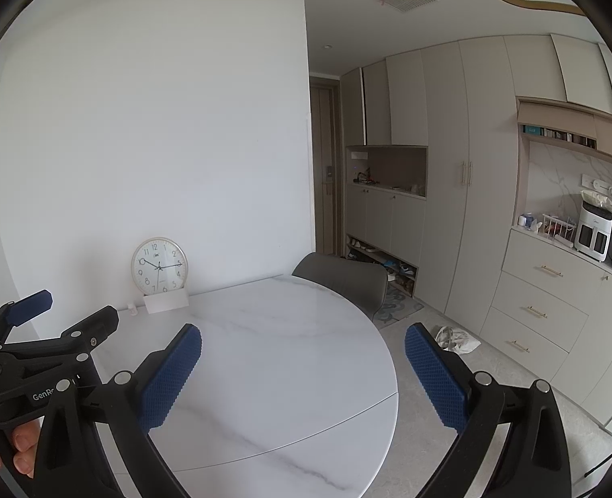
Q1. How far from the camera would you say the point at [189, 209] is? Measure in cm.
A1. 91.9 centimetres

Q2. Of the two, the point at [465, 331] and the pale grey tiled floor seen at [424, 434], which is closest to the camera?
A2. The pale grey tiled floor seen at [424, 434]

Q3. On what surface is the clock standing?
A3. A white, marble-patterned table.

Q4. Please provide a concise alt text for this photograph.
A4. Black gripper jaws with blue pads extend over a pale marbled table in a home interior.

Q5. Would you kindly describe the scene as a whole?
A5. A pale, rounded table with grey veining stands against a plain white wall, with a round clock resting on it and a dark grey chair at its far side. To the right, light-coloured cabinets and drawers line the room, with a white appliance on a counter. Black gripper parts with blue pads appear in the foreground.

